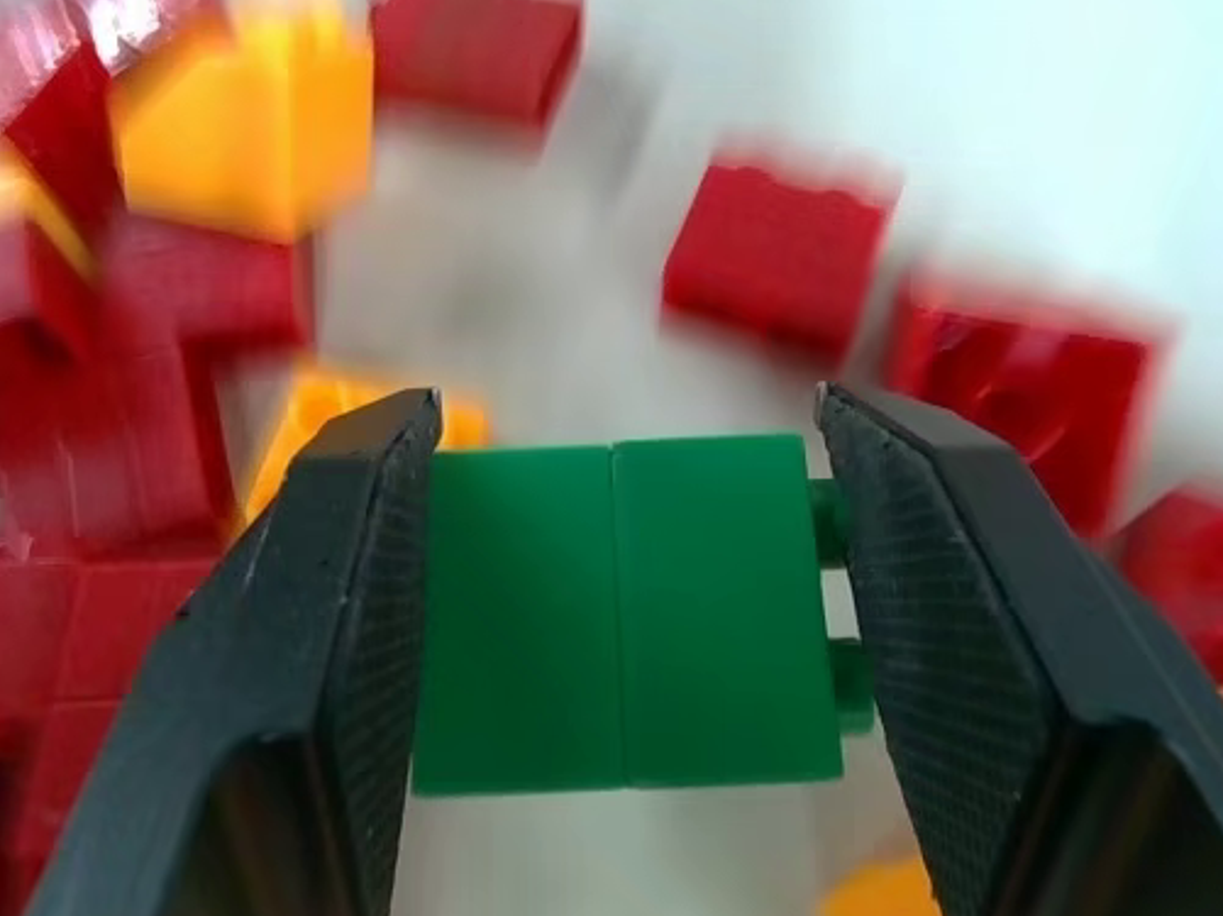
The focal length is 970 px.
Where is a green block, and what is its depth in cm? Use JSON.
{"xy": [633, 607], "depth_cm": 9.3}
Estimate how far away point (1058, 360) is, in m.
0.14
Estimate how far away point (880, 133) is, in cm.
17.9
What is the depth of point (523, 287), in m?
0.17
